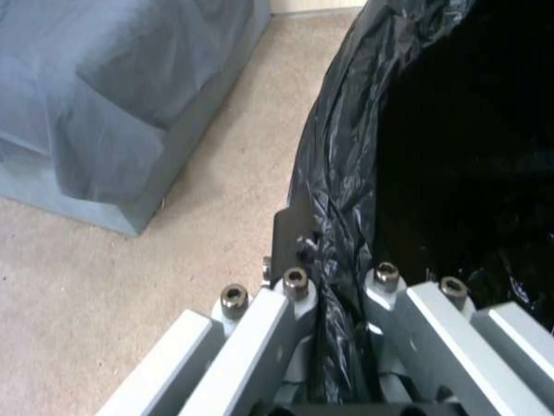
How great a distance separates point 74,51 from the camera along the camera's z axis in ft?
1.53

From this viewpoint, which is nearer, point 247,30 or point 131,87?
point 131,87

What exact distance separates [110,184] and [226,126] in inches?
13.56

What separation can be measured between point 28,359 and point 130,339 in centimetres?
21.7

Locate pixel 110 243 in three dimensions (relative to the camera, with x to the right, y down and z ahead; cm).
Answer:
(-37.3, 6.0, 67.1)

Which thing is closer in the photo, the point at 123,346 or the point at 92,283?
the point at 123,346

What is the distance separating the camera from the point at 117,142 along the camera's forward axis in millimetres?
488

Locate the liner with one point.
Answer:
[342,188]

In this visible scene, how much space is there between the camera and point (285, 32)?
0.98 meters

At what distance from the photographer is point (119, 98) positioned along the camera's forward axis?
19.57 inches

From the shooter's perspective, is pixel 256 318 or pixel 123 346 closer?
pixel 256 318

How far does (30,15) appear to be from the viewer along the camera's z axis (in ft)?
2.21

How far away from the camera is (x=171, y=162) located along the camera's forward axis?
70.2cm

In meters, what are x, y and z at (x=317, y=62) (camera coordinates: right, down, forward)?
(0.114, -0.307, 0.840)

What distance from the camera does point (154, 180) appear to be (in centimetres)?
65.7

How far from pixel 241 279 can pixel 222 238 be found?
0.09 m

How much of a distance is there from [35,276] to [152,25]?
503 millimetres

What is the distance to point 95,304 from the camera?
59.1 centimetres
